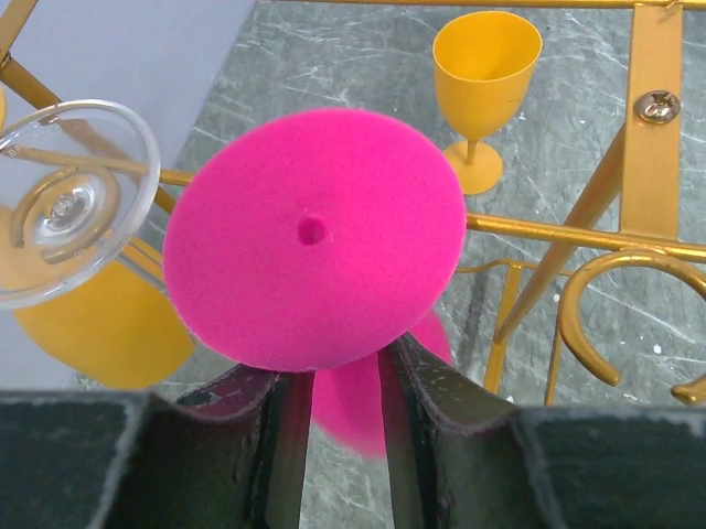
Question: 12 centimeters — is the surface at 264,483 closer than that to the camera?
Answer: Yes

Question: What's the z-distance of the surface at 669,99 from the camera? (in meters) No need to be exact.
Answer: Approximately 0.11 meters.

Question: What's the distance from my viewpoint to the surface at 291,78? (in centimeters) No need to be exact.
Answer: 60 centimeters or so.

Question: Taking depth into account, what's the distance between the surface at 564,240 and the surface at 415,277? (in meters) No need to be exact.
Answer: About 0.04 meters apart.

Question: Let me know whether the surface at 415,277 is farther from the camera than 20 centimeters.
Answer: No

